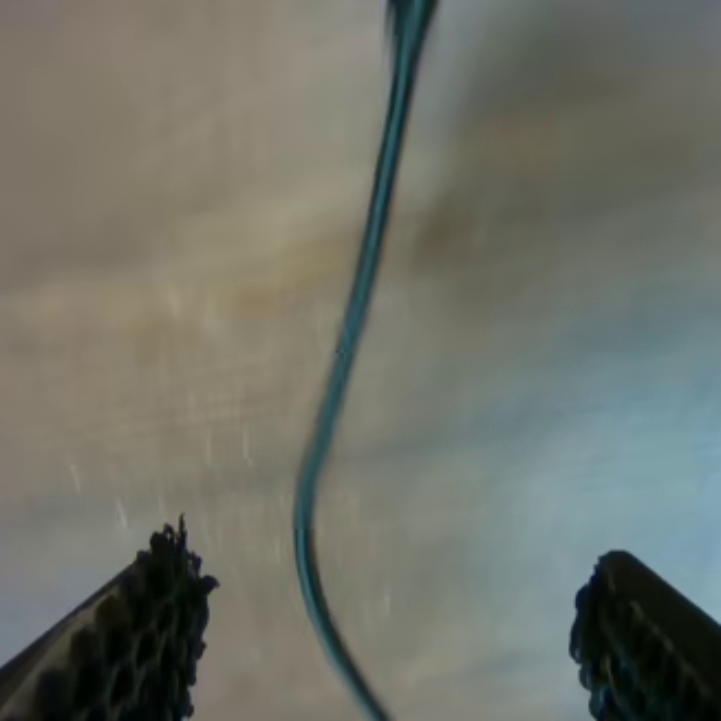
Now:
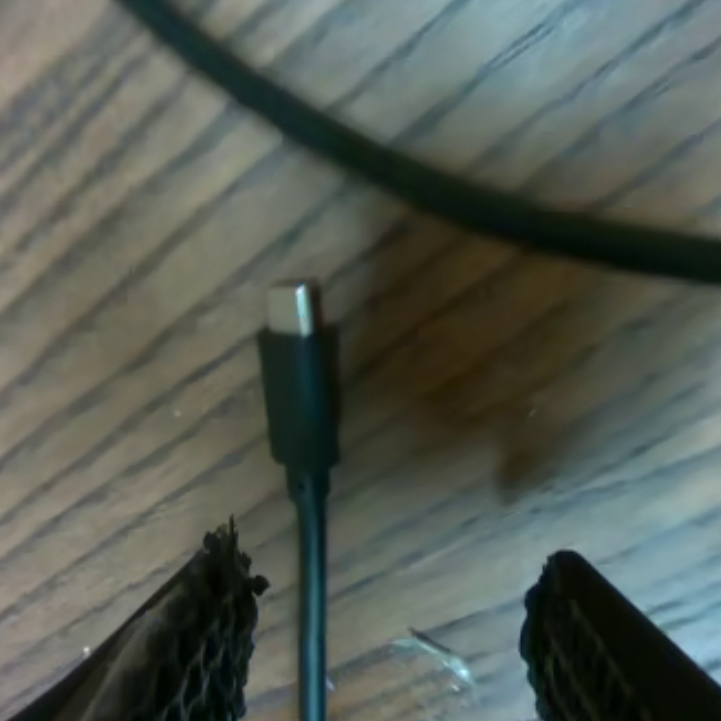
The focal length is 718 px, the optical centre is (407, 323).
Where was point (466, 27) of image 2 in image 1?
out of view
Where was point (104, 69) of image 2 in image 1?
out of view
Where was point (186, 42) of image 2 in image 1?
out of view
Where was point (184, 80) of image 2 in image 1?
out of view
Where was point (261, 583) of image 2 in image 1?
on the gripper
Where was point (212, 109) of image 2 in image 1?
out of view
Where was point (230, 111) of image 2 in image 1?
out of view
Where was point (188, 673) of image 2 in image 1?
on the gripper
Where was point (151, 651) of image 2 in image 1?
on the gripper
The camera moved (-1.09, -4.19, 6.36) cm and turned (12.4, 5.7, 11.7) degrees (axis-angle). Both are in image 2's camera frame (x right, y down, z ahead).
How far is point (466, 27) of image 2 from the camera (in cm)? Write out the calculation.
In image 1: out of view, so can't triangulate
Depth by eye ≈ 10.0 cm
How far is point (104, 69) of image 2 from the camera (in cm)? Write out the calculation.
In image 1: out of view, so can't triangulate
Depth by eye ≈ 10.7 cm
